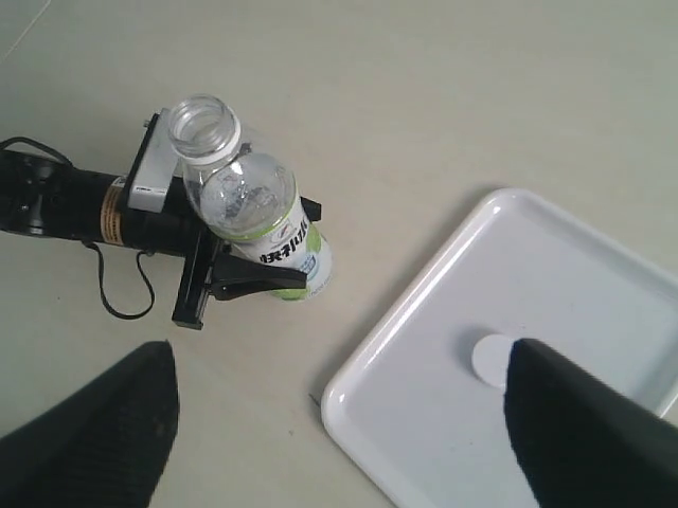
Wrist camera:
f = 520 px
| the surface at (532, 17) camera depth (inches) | 20.8 |
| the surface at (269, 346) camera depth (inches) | 18.8 |
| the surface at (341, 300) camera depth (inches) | 18.7 |
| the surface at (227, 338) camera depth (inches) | 19.4 |
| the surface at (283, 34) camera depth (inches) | 24.2 |
